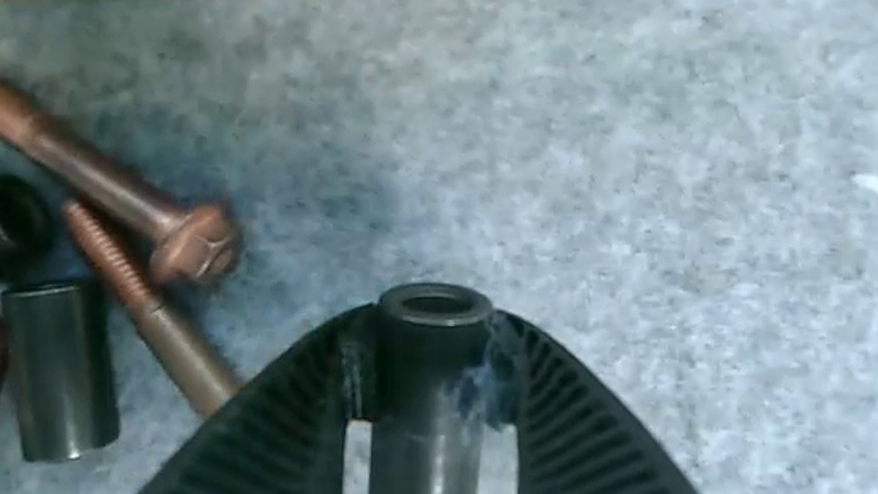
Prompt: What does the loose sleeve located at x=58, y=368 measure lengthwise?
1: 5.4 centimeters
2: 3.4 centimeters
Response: 2

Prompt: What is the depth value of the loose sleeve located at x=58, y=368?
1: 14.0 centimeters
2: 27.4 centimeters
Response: 1

